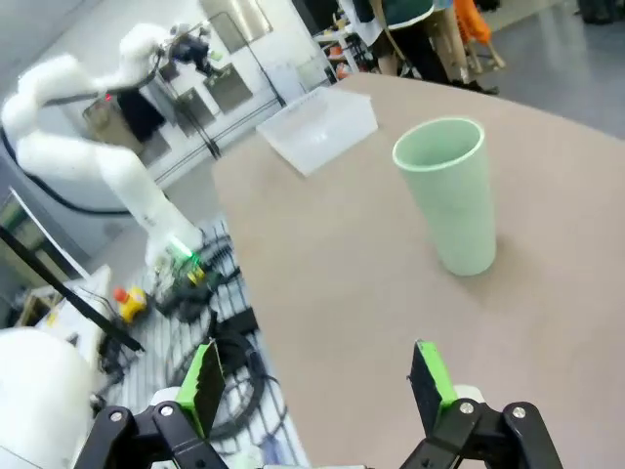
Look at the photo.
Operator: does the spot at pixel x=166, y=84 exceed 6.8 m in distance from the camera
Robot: No
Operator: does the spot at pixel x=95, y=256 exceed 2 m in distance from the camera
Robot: Yes
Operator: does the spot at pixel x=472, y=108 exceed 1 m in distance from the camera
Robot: No
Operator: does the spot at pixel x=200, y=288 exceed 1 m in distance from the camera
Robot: No
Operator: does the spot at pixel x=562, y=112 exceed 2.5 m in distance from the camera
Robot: No
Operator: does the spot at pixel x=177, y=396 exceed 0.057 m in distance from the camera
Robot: Yes
